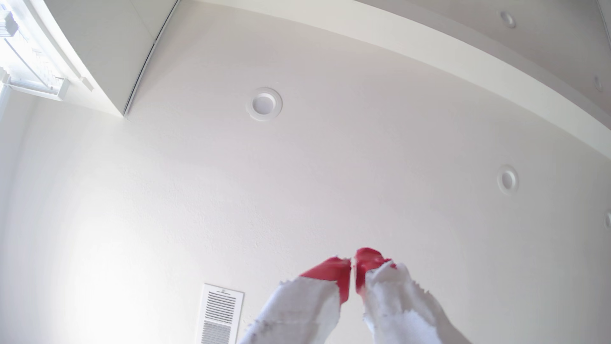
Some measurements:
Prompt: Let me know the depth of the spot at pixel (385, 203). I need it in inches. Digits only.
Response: 19.2

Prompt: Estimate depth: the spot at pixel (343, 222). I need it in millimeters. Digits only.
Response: 474

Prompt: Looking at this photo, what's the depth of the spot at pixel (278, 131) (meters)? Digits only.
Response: 0.476

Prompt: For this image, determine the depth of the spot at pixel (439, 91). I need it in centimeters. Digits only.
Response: 53.2

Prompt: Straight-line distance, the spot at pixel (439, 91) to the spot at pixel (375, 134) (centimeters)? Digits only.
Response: 12.6

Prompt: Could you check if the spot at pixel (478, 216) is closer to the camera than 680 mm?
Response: yes

